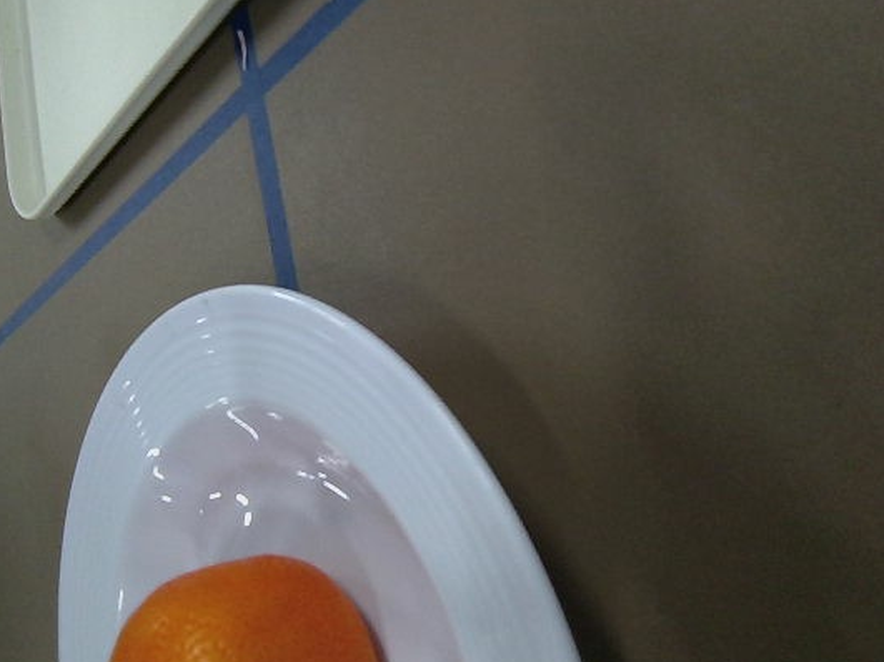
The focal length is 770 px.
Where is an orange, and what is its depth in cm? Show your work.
Pixel: (252, 647)
Edge pixels: (115, 647), (373, 647)
Size in pixels = 373 - 115 = 258 px
Real size ~ 6.2 cm
Depth = focal length * real size / size in pixels = 770 * 6.2 / 258 = 18.5 cm
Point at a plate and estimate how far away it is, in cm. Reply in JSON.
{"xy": [258, 426], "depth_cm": 20.9}
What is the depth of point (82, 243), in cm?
36.2
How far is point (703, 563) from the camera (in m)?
0.145
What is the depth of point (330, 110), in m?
0.228
